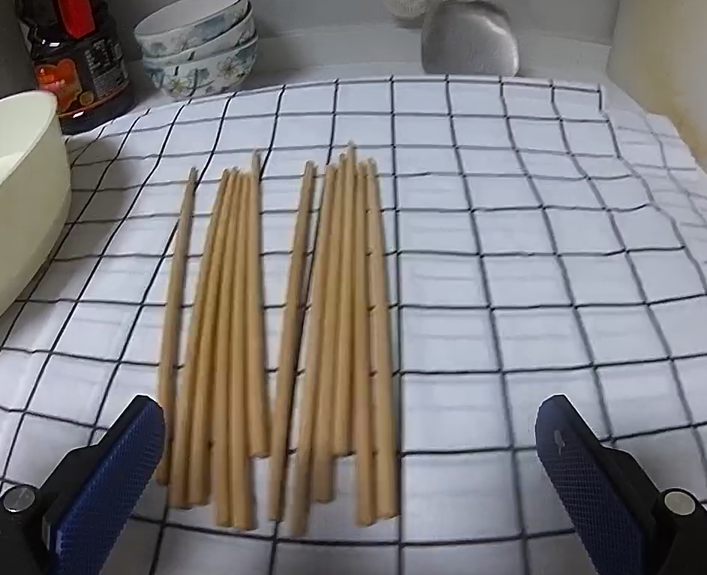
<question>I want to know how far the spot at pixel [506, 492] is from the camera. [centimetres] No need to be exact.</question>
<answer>16 cm.</answer>
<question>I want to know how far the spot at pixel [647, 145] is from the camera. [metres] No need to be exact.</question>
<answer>0.32 m.</answer>
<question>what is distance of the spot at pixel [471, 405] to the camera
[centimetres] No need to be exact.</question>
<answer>19 cm.</answer>
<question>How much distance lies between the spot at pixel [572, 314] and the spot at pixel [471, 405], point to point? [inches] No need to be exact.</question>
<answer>3 in.</answer>
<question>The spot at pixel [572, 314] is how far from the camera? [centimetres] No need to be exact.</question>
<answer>22 cm.</answer>
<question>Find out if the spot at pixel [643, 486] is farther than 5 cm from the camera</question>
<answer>Yes.</answer>
